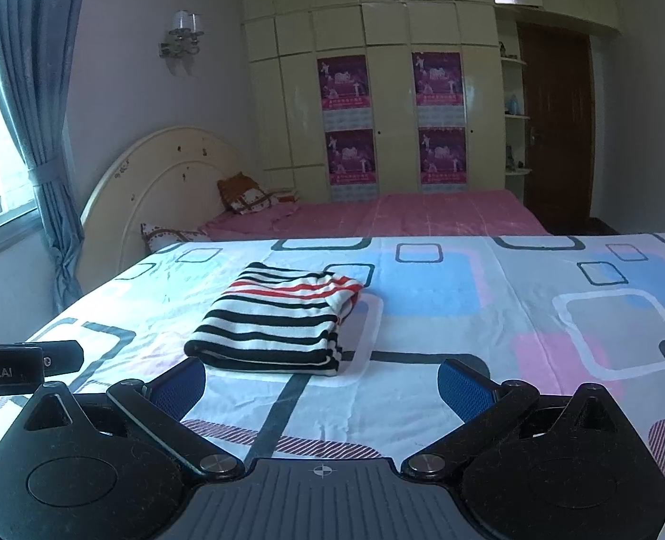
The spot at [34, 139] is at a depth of 80 cm.
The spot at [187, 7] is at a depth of 164 cm.
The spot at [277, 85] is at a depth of 259 cm.
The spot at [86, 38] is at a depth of 99 cm.
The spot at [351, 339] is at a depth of 51 cm.
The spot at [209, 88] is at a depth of 202 cm.
